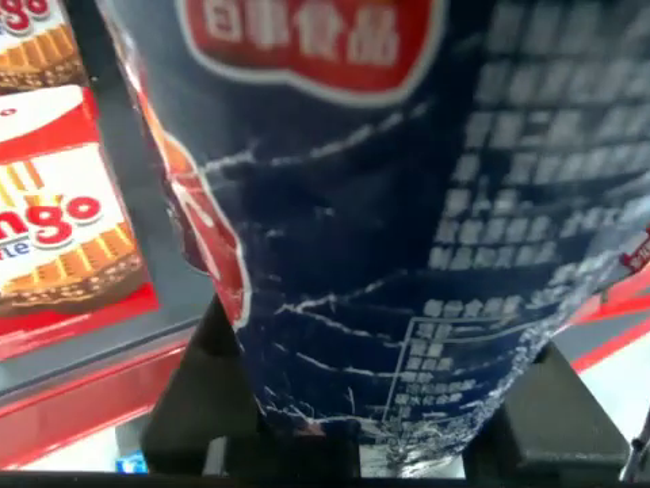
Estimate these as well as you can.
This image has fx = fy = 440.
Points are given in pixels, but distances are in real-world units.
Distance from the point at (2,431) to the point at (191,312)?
Around 12.0 cm, point to point.
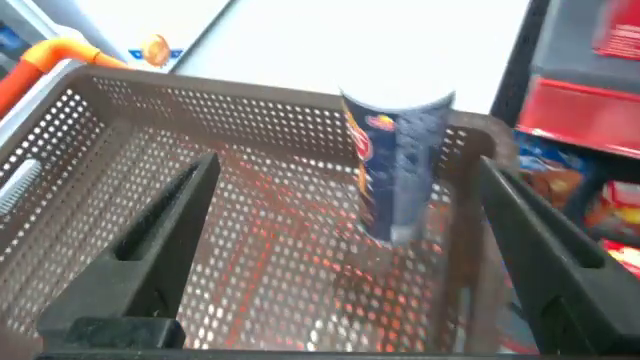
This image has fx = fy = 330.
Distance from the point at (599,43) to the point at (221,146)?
Around 40.2 cm, point to point.
